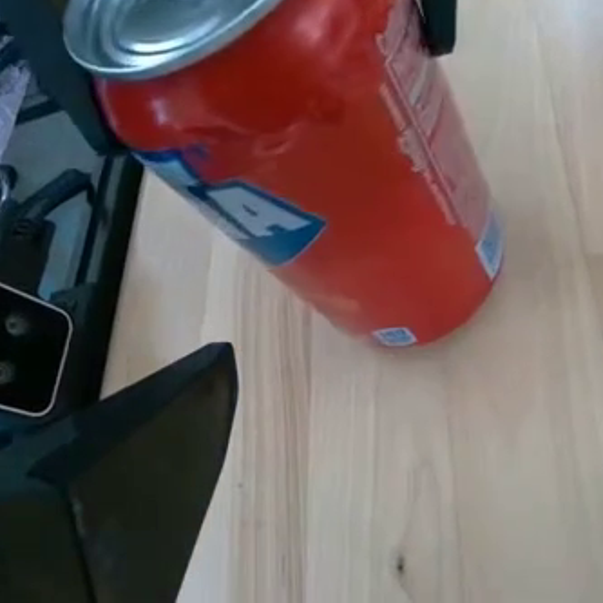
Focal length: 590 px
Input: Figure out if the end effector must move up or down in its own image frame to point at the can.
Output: up
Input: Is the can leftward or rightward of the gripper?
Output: left
